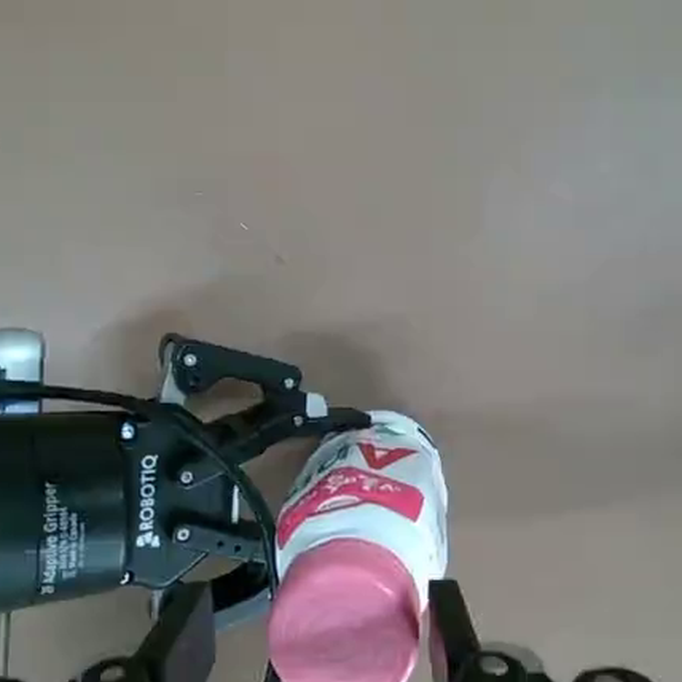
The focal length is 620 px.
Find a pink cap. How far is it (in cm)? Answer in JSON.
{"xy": [346, 604], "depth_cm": 13.8}
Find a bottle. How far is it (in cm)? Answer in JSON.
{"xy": [364, 513], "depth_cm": 16.5}
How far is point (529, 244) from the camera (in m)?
0.33
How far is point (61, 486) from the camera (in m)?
0.22
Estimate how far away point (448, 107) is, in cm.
32.5
